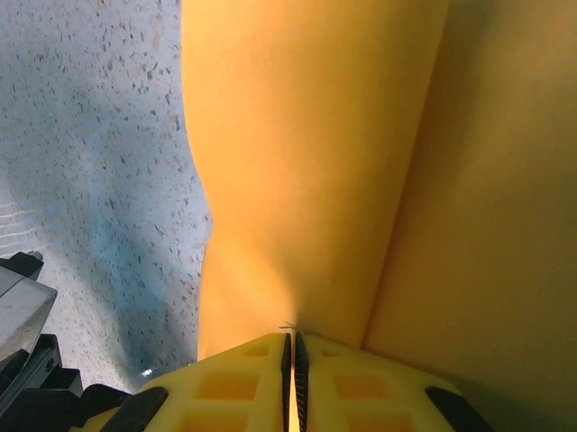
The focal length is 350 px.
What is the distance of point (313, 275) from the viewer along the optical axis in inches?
3.26

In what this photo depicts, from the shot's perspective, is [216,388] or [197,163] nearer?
[216,388]

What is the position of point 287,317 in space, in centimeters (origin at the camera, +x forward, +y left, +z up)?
(9.3, 0.1, -2.6)

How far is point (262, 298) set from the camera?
0.098 meters

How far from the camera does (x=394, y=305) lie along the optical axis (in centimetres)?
7.3

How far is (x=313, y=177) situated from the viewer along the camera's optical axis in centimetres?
7.6

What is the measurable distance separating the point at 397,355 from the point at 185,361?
0.099 meters

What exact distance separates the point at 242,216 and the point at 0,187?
0.333 metres

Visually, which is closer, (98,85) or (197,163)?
(197,163)

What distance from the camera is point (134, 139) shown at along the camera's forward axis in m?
0.131

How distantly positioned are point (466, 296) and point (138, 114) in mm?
118

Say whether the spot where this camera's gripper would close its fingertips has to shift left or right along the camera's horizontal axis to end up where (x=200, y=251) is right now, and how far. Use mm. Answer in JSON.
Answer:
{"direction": "left", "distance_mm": 31}

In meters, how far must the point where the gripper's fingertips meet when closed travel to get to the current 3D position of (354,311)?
0.023

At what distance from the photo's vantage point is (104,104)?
0.142 meters

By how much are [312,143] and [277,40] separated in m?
0.023

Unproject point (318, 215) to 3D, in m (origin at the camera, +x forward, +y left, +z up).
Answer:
(0.078, -0.006, 0.001)

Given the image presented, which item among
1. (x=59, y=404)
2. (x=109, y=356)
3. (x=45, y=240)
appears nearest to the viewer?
(x=59, y=404)

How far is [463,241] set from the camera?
61mm

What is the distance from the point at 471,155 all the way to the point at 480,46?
1.6 cm

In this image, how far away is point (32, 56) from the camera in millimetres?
186

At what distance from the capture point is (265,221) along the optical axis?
8.9 centimetres

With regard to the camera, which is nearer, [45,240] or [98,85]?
[98,85]

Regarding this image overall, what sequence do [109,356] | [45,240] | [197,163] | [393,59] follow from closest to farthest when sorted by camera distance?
[393,59] → [197,163] → [109,356] → [45,240]

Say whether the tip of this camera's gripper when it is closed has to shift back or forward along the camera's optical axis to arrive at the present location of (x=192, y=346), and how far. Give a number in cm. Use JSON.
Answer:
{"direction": "forward", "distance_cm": 4.3}

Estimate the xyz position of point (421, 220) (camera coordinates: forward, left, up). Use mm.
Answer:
(65, -24, 0)

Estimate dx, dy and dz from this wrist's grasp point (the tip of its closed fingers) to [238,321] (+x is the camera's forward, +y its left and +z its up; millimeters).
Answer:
(16, 17, 3)

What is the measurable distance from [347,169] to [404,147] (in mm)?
12
